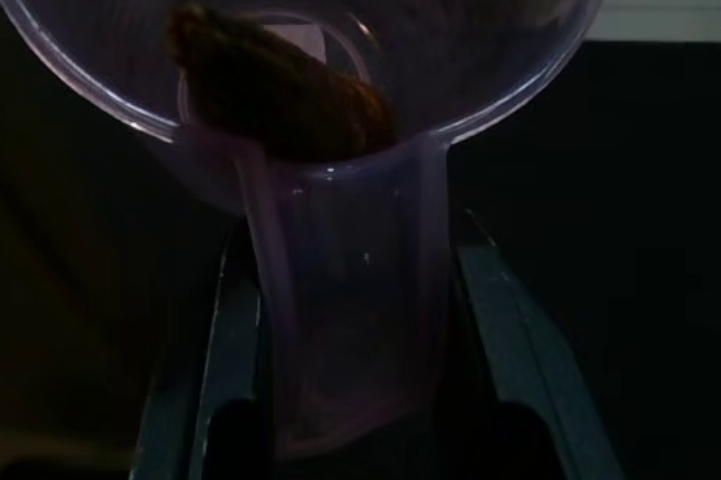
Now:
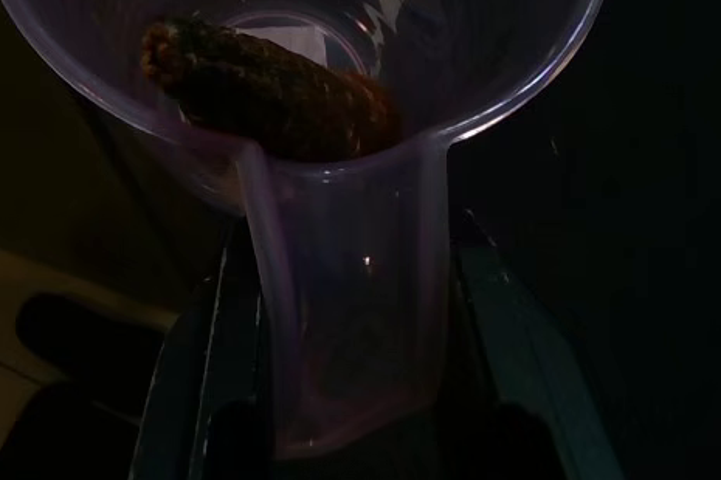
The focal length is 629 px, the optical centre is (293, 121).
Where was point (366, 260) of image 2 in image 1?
moved
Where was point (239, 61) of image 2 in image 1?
moved
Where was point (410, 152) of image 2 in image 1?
on the gripper
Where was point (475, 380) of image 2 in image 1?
on the gripper
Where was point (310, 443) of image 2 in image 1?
on the gripper
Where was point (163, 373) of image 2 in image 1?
on the gripper
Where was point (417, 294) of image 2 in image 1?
on the gripper
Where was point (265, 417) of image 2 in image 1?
on the gripper
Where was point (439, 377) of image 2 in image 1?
on the gripper
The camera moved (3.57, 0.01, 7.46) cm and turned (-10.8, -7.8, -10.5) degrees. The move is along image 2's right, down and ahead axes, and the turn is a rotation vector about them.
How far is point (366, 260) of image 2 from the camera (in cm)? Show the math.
Match in image 1: it moved, so can't triangulate
Depth by eye ≈ 7.4 cm
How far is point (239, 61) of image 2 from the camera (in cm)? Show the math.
Match in image 1: it moved, so can't triangulate
Depth by eye ≈ 7.7 cm
